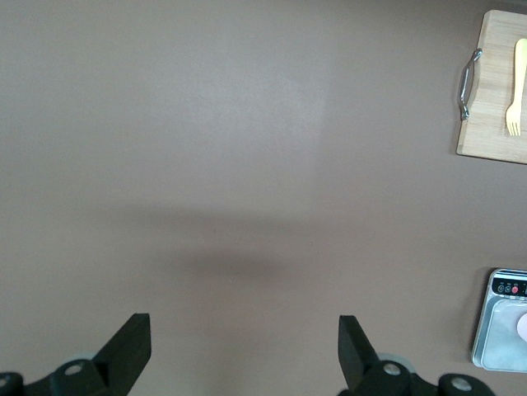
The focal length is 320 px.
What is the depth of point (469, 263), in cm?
60.7
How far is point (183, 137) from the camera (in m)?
0.526
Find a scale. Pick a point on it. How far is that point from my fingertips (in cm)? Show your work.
Where the fingertips would meet: pixel (246, 322), depth ≈ 16.4 cm
Scale: pixel (500, 342), depth ≈ 60.0 cm
Ahead = object depth − fingertip depth = 60.0 − 16.4 = 43.6 cm
Right of the fingertips ≈ 45.4 cm
Down from the fingertips ≈ 20.5 cm
Total distance = √(ahead² + right² + down²) = √(43.6² + 45.4² + 20.5²) = 66.2 cm
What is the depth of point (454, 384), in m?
0.095
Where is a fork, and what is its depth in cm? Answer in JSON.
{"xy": [513, 115], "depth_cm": 55.3}
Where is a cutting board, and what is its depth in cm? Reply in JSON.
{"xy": [486, 138], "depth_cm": 56.2}
